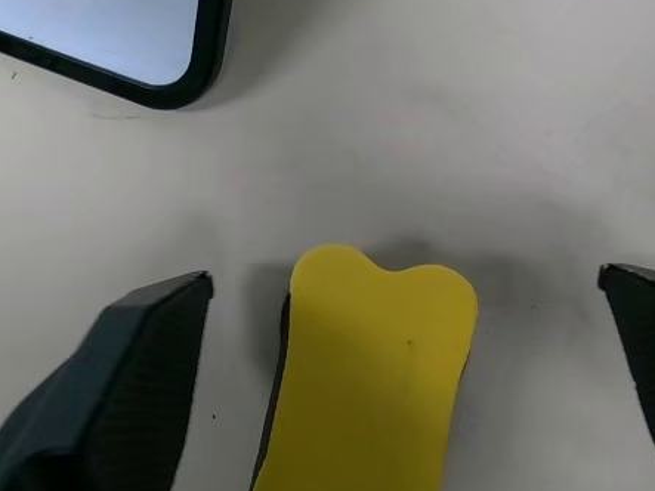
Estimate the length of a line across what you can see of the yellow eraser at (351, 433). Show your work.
True span ≈ 3.0 cm
Endpoints: (268, 416), (445, 452)
Span in pixels = sqrt((445 - 268)^2 + (452 - 416)^2) = 181 px
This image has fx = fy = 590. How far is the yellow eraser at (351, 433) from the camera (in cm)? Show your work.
Depth = focal length * true span / span in pixels = 590 * 3.0 / 181 = 9.8 cm
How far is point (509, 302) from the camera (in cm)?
12.0
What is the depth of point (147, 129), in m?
0.125
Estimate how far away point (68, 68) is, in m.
0.121
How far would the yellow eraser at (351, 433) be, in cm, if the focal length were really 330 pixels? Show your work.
Depth = focal length * true span / span in pixels = 330 * 3.0 / 181 = 5.5 cm
